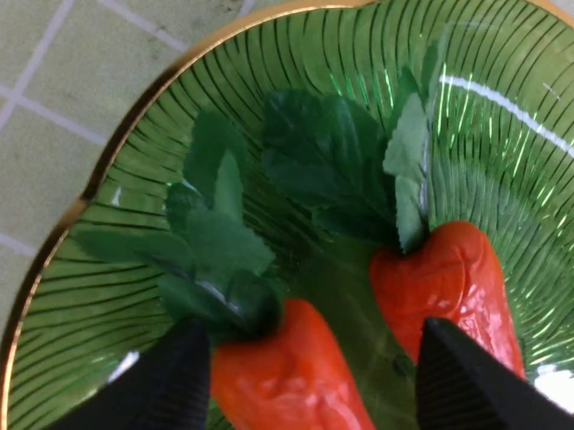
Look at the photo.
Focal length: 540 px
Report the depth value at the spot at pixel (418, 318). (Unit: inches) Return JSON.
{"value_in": 6.4}

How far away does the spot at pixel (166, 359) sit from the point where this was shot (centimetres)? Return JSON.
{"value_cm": 9.4}

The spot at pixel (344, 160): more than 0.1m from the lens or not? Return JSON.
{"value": true}

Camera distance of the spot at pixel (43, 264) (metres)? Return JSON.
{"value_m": 0.132}

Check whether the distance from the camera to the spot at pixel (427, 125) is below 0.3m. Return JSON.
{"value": true}

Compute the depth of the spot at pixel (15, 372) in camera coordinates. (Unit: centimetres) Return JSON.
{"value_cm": 13.0}

